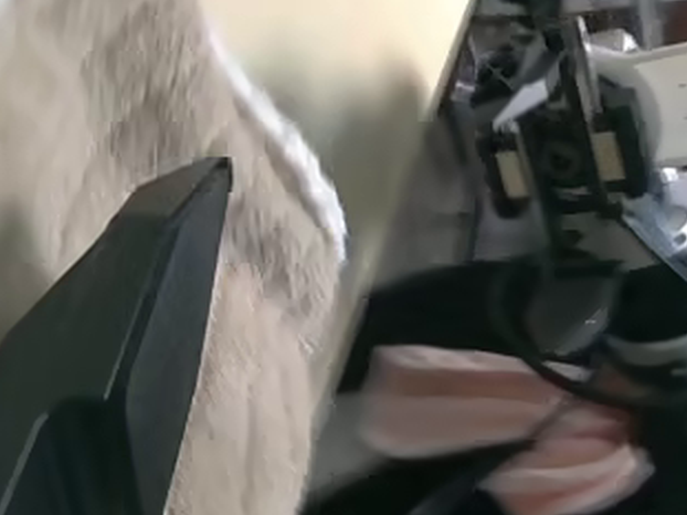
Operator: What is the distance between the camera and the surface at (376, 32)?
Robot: Seen from the camera, the surface at (376, 32) lies at a depth of 38.8 cm.
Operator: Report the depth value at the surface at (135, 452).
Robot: Looking through the camera, the surface at (135, 452) is about 8.6 cm away.
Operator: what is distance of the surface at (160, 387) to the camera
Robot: The z-distance from the camera to the surface at (160, 387) is 9.6 cm.
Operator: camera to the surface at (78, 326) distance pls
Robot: The distance between the lens and the surface at (78, 326) is 8.7 cm.
